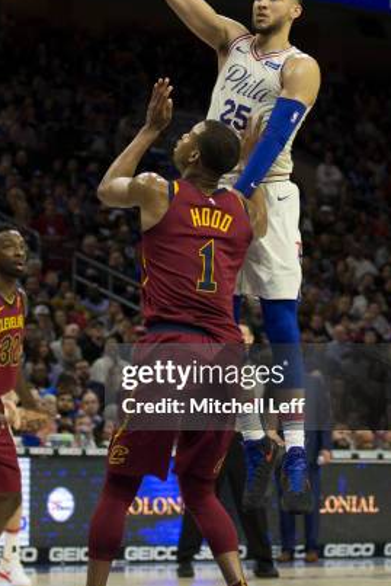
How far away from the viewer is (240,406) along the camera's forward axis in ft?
26.7

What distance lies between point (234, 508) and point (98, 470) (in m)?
1.33

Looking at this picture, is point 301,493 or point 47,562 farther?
point 47,562

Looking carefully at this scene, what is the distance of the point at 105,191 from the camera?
771 cm

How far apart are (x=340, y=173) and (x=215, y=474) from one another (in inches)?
860

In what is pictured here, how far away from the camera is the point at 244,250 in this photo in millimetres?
7951

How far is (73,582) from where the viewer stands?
13162 mm

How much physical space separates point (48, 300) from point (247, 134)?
11926mm

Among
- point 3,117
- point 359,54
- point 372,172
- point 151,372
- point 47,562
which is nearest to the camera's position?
point 151,372

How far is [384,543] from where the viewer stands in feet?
54.9

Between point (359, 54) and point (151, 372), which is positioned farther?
point (359, 54)

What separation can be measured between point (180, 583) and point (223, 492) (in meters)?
2.30

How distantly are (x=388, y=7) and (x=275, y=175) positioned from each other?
79.9 feet

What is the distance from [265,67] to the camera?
8.19m

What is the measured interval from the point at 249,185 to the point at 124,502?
1.70 meters

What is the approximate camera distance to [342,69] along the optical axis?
3609 centimetres

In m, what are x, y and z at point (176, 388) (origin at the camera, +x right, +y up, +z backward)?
(-0.09, -0.46, -7.73)

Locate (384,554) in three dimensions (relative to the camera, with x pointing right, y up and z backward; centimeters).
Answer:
(197, -273, -1676)

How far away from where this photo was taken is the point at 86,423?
15.7 metres

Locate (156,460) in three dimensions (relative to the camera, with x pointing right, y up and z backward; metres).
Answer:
(-0.19, -0.82, -7.80)

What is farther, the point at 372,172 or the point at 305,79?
the point at 372,172

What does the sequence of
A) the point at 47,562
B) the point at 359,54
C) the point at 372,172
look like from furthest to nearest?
the point at 359,54 > the point at 372,172 > the point at 47,562

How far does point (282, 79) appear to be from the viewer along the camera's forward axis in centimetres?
805
